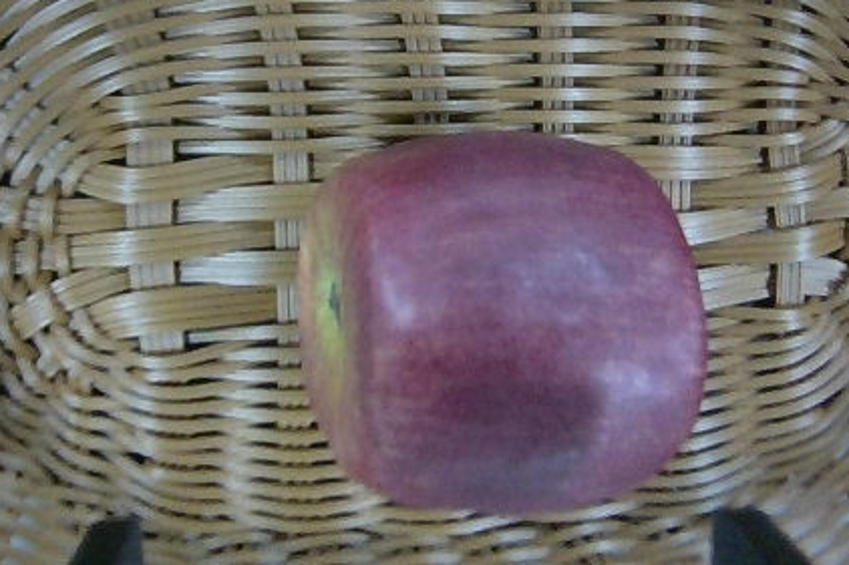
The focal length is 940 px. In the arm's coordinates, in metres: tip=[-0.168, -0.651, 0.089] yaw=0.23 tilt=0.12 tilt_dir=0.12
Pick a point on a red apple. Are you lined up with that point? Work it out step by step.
Red apple: at (501, 316)
Going straight down, the gripper lands at: (410, 507)
Error right in the image ≈ 0.015 m
Error up in the image ≈ 0.037 m
Image right, in the arm's axes = (cos(yaw), sin(yaw)) = (cos(0.23), sin(0.23)) = (0.974, 0.228)
Image up, in the arm's axes = (-sin(yaw), cos(yaw)) = (-0.228, 0.974)
Move = error right × image right + error up × image up = 0.015 × (0.974, 0.228) + 0.037 × (-0.228, 0.974) = (0.006, 0.039) m
Goal = tip + move = (-0.168, -0.651) + (0.006, 0.039) = (-0.162, -0.612) m
Length of the move = √(0.006² + 0.039²) = 0.039 m
Lined up (within 0.02 m)? 0.039 ≥ 0.02, so no
